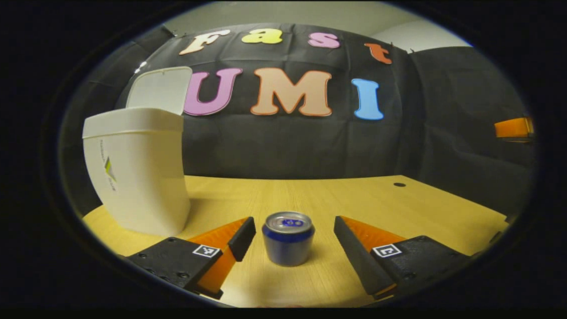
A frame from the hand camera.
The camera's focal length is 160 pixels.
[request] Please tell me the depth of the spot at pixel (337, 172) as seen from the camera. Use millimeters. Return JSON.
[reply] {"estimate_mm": 737}
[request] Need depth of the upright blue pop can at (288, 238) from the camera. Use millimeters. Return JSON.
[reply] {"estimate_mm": 155}
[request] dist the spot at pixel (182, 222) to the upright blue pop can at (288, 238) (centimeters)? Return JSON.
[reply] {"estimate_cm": 23.4}
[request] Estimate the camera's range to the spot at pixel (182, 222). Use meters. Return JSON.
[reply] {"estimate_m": 0.248}
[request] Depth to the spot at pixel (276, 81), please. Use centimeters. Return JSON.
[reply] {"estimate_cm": 60.3}
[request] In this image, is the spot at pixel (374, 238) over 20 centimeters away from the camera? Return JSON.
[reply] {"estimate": false}
